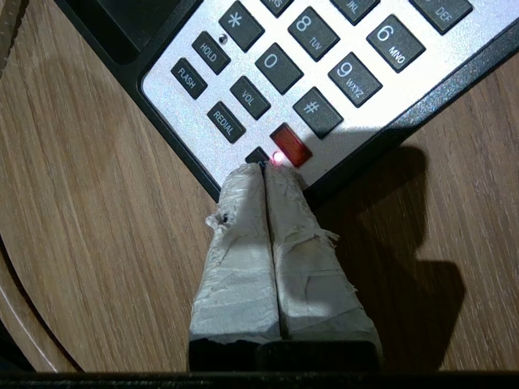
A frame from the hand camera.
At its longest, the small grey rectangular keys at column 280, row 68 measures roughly 1.5 cm.
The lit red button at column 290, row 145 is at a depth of 12.1 cm.
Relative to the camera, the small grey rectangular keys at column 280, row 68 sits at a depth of 11.7 cm.
